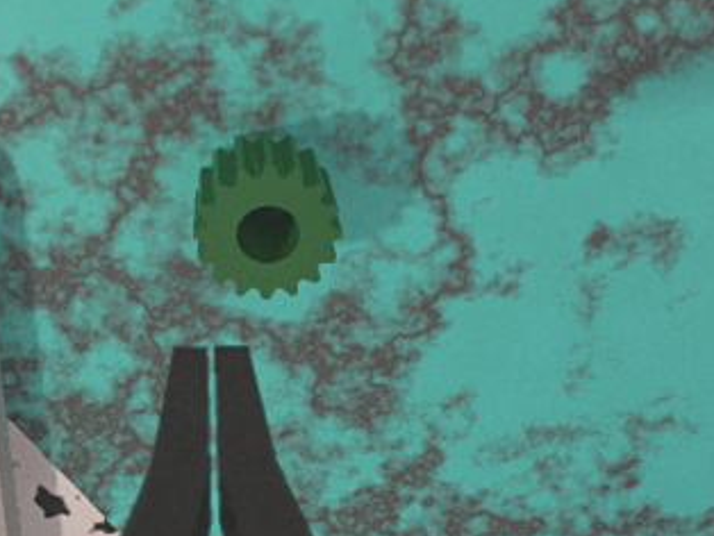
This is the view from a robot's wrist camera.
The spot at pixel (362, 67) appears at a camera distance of 8 inches.
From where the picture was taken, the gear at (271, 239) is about 8 inches away.
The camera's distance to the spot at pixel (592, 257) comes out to 9 inches.
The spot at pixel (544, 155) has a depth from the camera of 9 inches.
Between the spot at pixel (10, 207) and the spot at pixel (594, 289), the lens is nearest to the spot at pixel (10, 207).
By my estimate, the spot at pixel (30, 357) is 9 inches from the camera.
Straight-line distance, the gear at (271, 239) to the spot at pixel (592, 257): 3 inches.
